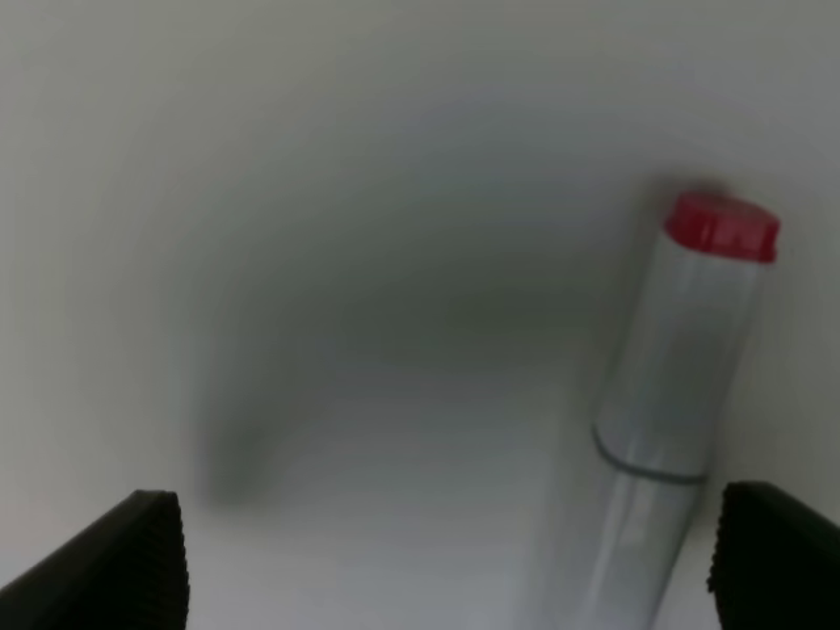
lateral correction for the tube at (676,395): Right: 3 cm
